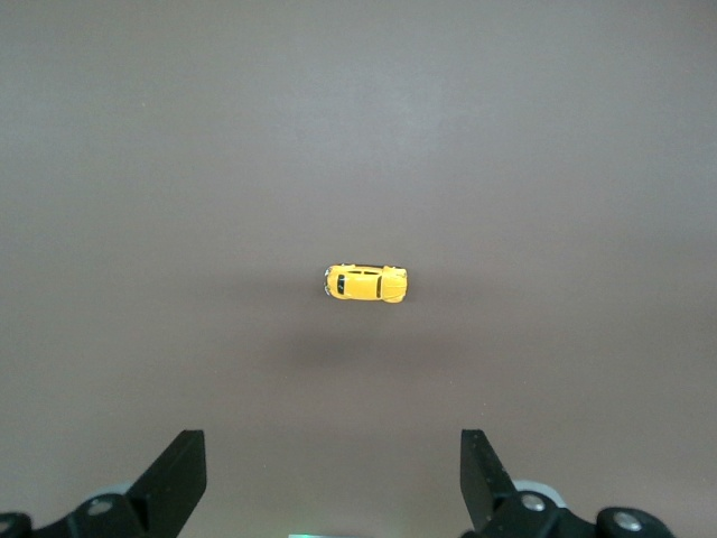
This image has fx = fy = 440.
What's the straight-line gap from fingertip to the yellow beetle car seen at (x=347, y=280) (centimeters)?
=> Around 39.7 centimeters.
